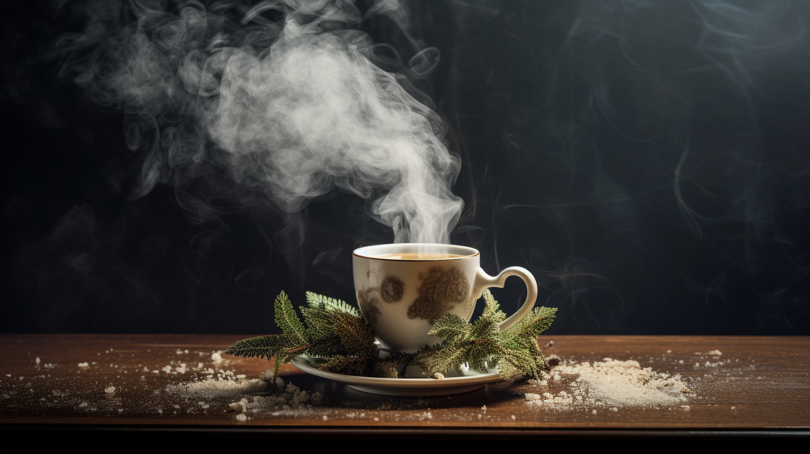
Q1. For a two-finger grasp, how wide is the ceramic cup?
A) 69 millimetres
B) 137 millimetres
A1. A

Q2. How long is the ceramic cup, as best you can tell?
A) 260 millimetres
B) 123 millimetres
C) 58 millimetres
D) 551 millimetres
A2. B

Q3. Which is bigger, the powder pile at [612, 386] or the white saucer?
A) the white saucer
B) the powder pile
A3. A

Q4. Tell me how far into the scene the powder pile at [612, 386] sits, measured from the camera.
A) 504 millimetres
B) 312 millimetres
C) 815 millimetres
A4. A

